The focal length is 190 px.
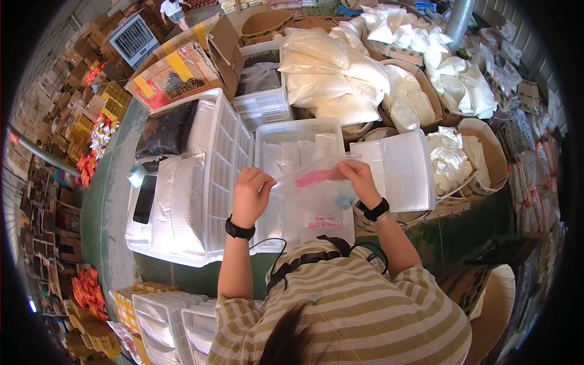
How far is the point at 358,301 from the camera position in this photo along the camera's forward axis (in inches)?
7.21

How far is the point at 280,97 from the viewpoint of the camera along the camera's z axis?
831 mm

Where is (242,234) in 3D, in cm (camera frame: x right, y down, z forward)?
(-8.9, 10.6, 35.3)

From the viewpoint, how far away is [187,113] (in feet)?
1.726

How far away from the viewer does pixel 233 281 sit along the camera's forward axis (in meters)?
0.337

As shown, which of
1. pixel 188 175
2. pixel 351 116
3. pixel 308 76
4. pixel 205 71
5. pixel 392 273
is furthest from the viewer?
pixel 351 116

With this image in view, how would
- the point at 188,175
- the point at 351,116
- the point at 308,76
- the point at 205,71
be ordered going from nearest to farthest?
1. the point at 188,175
2. the point at 205,71
3. the point at 308,76
4. the point at 351,116

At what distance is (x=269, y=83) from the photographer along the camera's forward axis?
0.833 m

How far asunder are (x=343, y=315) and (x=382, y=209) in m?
0.260

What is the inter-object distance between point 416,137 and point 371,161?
27.9cm

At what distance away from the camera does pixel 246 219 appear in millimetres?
348

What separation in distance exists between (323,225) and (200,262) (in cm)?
44.2

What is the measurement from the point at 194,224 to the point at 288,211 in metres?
0.428

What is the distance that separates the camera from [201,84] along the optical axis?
63.6 cm

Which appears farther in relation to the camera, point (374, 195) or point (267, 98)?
point (267, 98)

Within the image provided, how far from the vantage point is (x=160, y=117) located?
52.0 centimetres

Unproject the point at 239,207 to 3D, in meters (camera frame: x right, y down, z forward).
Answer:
(-0.092, 0.051, 0.346)

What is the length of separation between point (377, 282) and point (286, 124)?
81.0 cm

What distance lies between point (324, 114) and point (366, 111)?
22.8 centimetres

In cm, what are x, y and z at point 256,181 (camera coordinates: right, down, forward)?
(-5.8, 0.1, 35.1)

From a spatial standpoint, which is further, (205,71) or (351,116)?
(351,116)

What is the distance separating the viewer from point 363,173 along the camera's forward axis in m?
0.371

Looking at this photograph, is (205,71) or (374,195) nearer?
(374,195)
